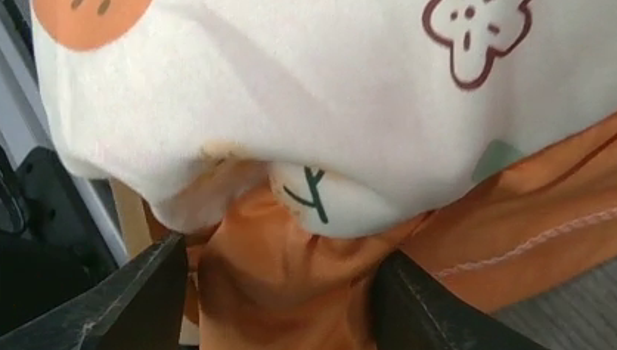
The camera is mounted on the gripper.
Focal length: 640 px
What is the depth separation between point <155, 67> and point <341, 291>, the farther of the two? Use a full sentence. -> The additional distance from the camera to point <341, 291>, beyond point <155, 67>, is 1.1 inches.
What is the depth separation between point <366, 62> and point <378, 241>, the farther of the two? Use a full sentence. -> The additional distance from the camera to point <378, 241>, beyond point <366, 62>, is 1.0 inches.
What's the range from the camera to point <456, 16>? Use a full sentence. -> Point <456, 16> lies at roughly 4.1 inches from the camera.
